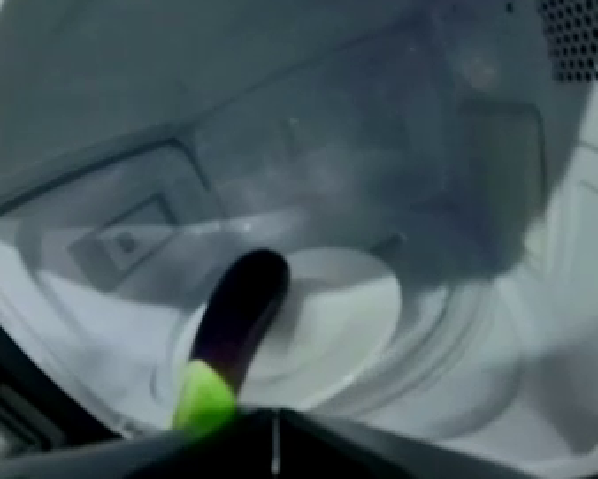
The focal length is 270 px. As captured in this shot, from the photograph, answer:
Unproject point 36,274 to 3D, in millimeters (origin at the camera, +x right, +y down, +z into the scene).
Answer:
(-181, 18, 134)

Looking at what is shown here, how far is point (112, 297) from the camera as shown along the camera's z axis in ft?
0.64

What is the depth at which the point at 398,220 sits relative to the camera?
24.2 cm

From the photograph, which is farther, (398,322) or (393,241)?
(393,241)

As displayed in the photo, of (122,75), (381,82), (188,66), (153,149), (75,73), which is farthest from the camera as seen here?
(153,149)

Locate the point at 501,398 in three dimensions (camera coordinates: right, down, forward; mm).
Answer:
(82, 59, 81)

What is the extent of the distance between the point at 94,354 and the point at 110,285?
0.06 meters

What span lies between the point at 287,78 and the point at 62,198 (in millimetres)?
228

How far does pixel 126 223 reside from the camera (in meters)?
0.23

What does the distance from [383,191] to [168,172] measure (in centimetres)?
24.0

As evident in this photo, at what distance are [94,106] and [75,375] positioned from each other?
0.649 ft

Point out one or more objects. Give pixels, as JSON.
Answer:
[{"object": "microwave", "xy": [236, 30]}, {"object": "eggplant", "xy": [239, 310]}]

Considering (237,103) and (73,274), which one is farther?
(237,103)

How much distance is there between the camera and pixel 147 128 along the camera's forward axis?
0.768ft

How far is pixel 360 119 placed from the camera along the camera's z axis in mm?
257

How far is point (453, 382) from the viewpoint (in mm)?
95

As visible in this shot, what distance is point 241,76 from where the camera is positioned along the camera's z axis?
0.24 m

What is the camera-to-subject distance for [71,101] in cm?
13.3
